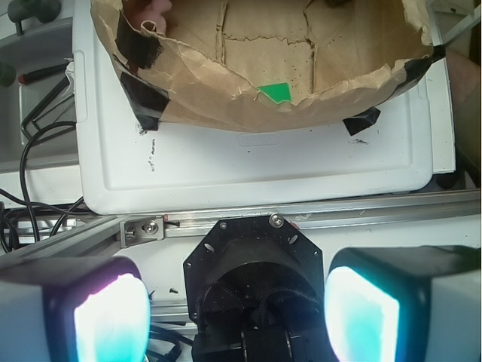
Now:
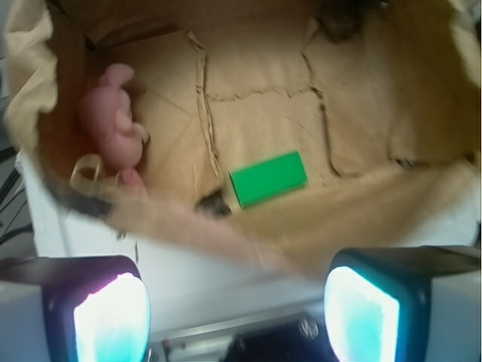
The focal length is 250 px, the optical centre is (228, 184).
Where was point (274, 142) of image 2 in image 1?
[271, 77]
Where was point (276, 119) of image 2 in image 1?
[276, 60]
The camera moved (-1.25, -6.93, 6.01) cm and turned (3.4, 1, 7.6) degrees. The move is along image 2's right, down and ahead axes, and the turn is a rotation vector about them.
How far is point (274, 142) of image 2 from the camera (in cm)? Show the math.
In image 1: (271, 77)
Lens distortion: small
Corrected for the turn = (271, 77) rotated by (-3.4, -1, -7.6) degrees = (252, 90)
Parallax in y = 90 - 142 = -52 px
Pixels from centre = 90 - 184 = -94 px
Depth = (focal length * move down - pixels from centre * move ahead) / parallax = (250 * (-6.93) - (-94) * 6.01) / (-52) = (-1732.5 - (-564.94)) / (-52) = -1167.56 / (-52) = 22.5 cm
